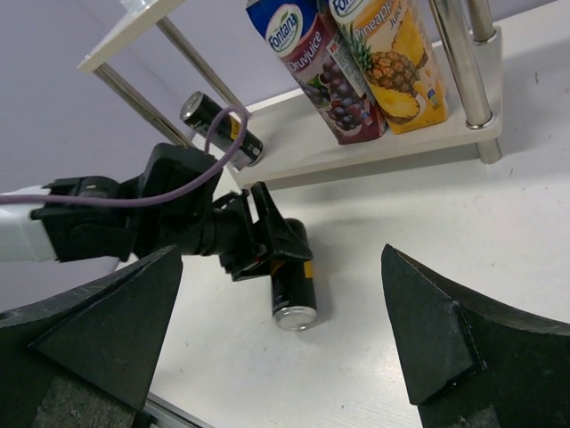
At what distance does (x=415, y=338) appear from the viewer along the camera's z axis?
107 mm

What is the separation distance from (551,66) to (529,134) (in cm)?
11.8

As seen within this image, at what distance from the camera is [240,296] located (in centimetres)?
55.5

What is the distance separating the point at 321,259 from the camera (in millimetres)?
503

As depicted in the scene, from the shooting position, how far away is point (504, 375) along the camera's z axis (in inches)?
2.42

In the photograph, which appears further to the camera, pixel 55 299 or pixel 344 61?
pixel 344 61

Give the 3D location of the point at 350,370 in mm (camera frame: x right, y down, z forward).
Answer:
(65, 176, 389)

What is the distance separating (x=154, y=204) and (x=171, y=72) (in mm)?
753

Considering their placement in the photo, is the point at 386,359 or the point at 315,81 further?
the point at 315,81

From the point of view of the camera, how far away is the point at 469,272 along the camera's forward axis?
375 mm

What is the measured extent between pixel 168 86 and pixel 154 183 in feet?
2.572

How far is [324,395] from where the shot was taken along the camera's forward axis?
0.389 metres

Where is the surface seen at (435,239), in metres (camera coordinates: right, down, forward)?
(0.173, 0.033, 0.419)

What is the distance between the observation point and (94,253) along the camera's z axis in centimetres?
32.8

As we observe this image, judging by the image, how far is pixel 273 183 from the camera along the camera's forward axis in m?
0.677

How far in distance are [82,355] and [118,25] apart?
562 millimetres

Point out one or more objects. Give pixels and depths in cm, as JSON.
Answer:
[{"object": "can", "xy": [292, 287], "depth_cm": 42.8}, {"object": "shelf leg", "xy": [454, 53], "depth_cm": 33.6}]

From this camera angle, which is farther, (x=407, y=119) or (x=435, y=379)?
(x=407, y=119)
